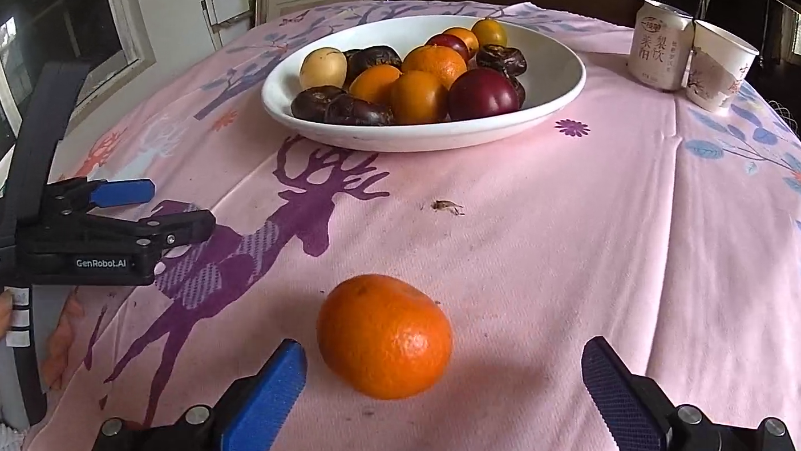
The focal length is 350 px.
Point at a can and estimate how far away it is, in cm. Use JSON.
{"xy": [660, 45], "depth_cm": 25.8}
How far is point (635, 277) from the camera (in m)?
0.15
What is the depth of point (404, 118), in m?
0.20
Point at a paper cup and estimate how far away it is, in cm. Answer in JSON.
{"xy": [719, 68], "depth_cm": 22.7}
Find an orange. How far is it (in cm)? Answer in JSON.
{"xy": [384, 335], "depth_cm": 10.2}
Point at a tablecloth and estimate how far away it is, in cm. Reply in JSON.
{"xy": [557, 254], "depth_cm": 16.2}
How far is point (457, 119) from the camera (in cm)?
19.2
